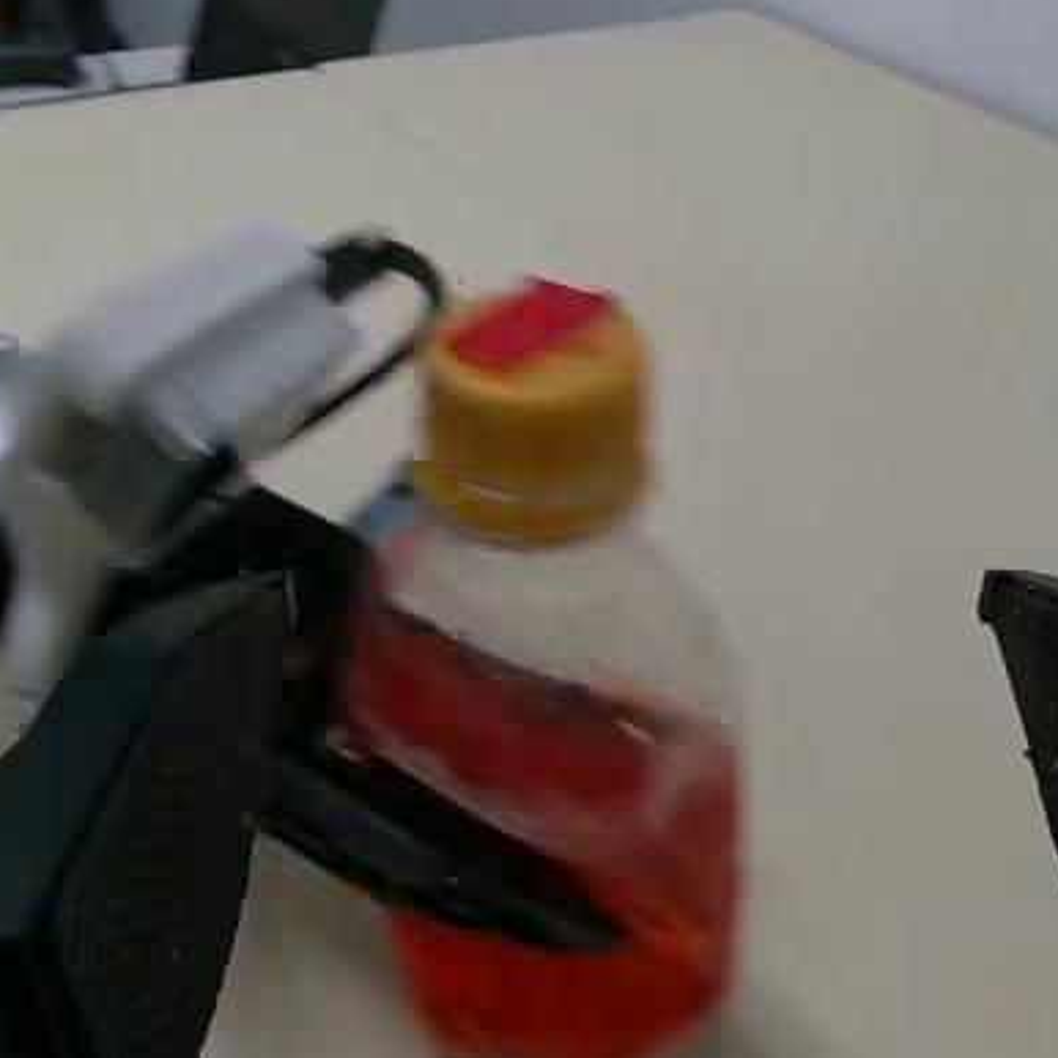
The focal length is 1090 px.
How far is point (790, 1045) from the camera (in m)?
0.23
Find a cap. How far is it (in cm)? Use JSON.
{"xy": [530, 437], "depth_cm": 13.1}
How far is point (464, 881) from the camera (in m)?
0.17
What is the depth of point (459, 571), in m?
0.15
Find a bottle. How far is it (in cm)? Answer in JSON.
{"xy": [500, 593], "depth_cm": 14.8}
